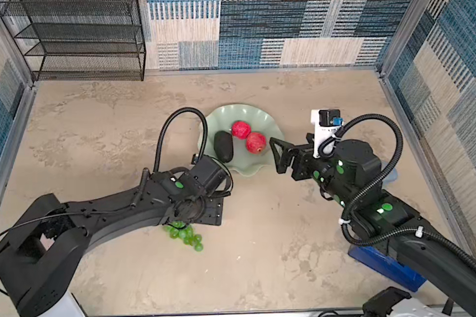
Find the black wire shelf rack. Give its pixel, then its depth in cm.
(66, 25), 112.4 cm
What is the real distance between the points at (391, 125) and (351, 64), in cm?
71.1
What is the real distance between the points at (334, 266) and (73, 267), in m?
0.627
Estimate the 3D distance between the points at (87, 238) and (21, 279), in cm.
8.5
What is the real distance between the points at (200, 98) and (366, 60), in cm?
58.5
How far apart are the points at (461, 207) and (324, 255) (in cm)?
38.9
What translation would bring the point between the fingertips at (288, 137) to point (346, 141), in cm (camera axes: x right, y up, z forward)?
5.1, 0.8, -17.9
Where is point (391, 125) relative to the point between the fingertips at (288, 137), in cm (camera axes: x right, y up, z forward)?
12.3, 3.6, -18.5
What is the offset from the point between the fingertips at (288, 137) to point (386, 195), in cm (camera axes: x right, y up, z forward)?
11.7, -8.2, -18.1
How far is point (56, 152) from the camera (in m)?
1.048
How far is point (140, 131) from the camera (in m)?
1.089
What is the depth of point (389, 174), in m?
0.584
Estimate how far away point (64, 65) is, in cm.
123.4
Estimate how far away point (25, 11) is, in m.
1.036
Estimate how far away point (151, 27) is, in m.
1.142
